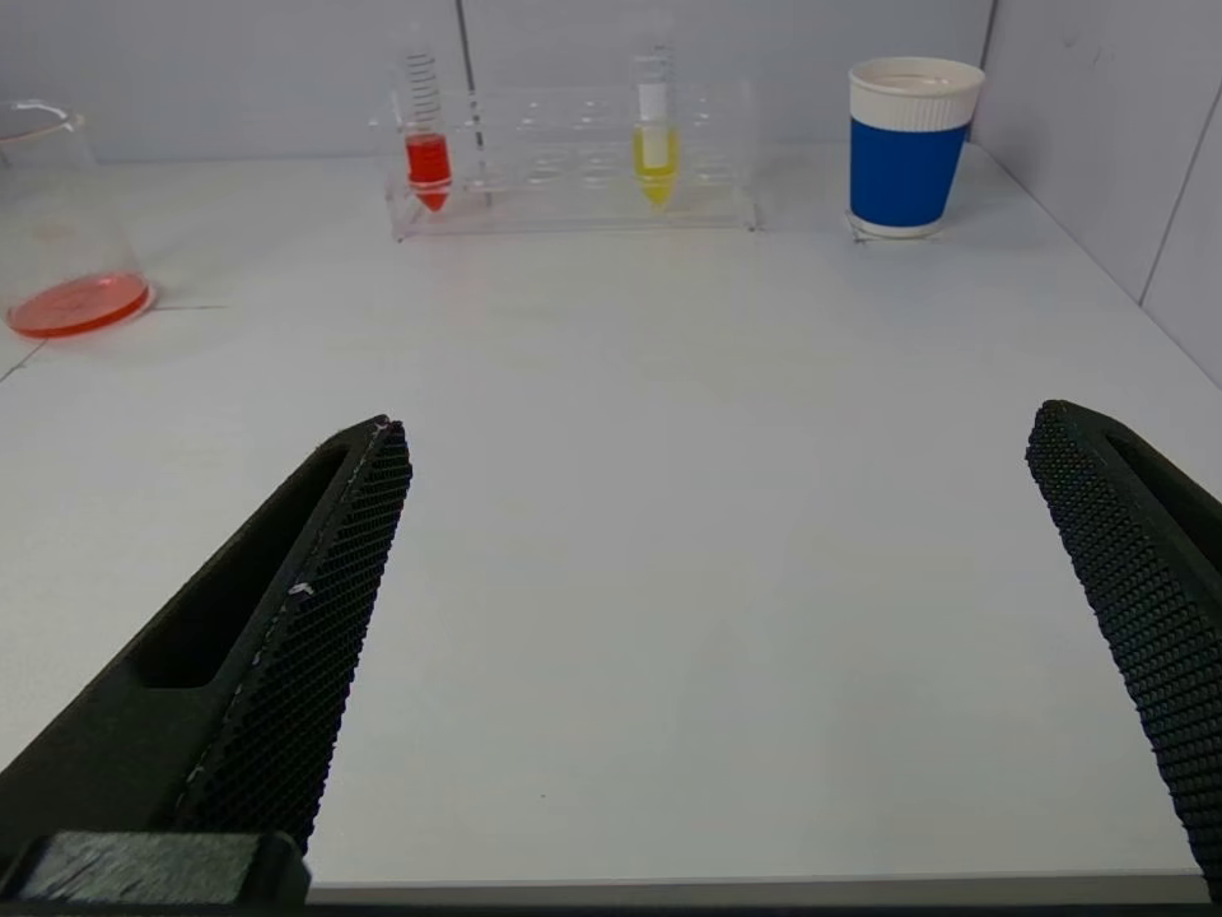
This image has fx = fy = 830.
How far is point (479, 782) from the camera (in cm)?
23.7
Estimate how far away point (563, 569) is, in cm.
30.4
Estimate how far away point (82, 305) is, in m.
0.450
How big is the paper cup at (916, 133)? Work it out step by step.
Physical size ~ 11.0 cm
Edge pixels: (916, 57), (916, 236)
Size in pixels = 236 - 57 = 179 px
